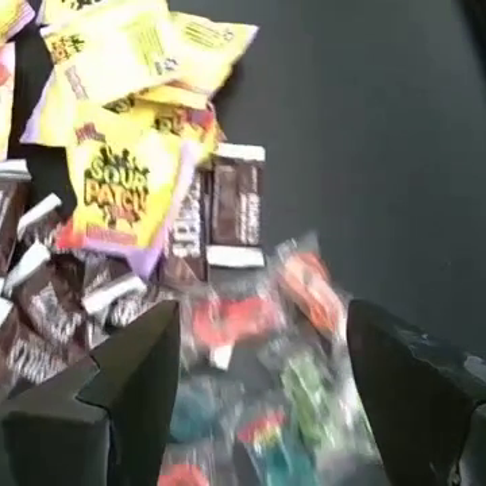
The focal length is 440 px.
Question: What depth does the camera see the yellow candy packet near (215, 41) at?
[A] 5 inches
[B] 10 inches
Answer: [B] 10 inches

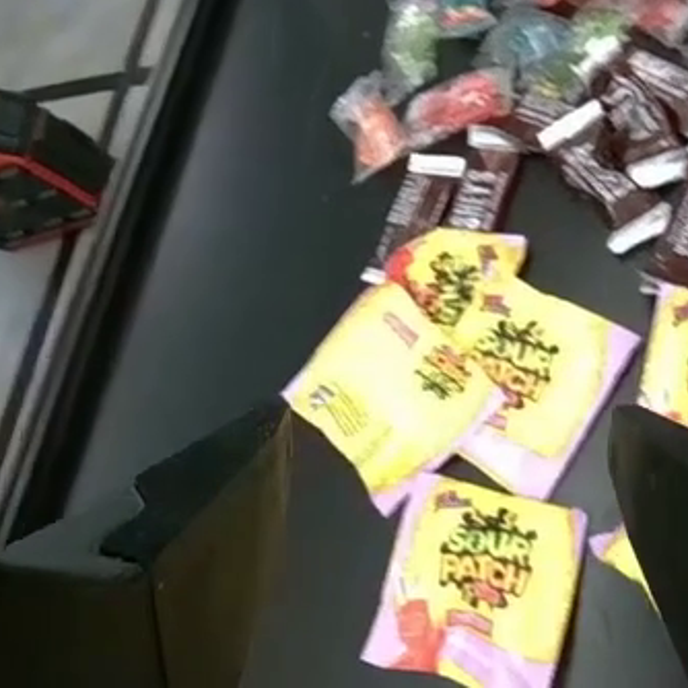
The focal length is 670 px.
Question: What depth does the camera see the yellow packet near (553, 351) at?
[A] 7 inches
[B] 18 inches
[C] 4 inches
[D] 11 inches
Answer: [D] 11 inches

